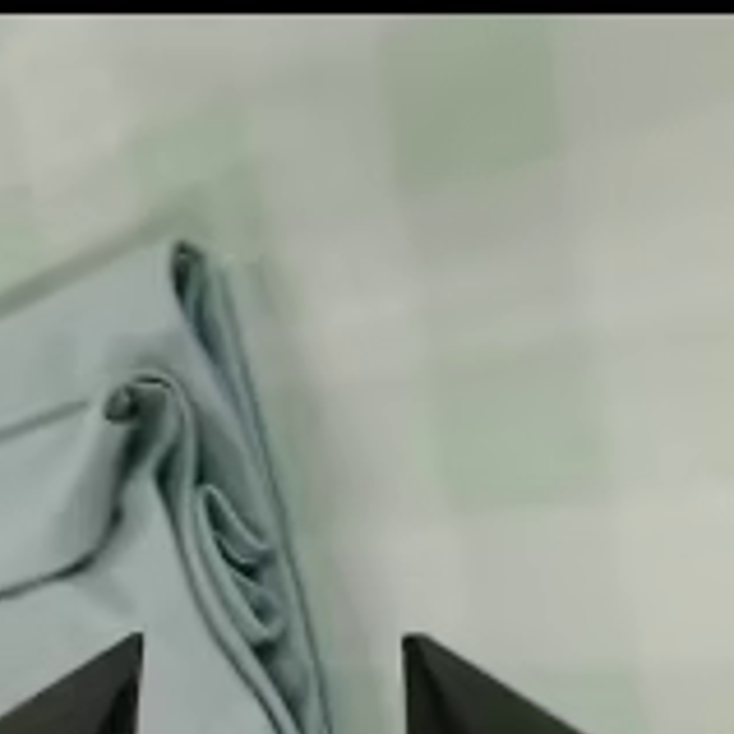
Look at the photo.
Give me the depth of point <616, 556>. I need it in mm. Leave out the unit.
247
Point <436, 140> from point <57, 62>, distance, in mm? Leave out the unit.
126
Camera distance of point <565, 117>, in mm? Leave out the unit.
239
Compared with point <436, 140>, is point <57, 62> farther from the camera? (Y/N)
Y
